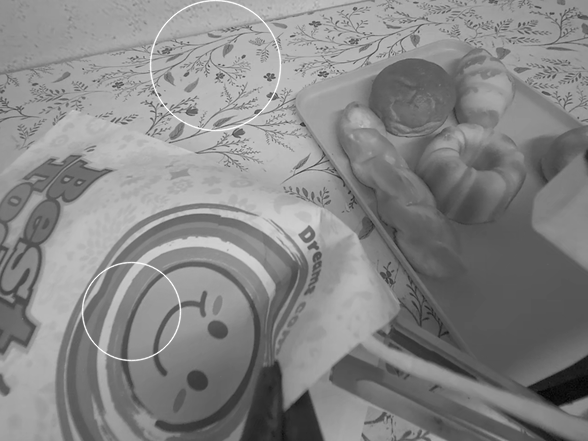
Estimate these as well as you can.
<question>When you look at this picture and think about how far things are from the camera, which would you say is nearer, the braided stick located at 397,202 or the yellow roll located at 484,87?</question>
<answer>The braided stick, I think.</answer>
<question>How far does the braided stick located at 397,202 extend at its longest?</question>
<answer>close to 19.1 centimeters</answer>
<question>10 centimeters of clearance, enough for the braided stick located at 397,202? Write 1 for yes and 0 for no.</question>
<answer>1</answer>
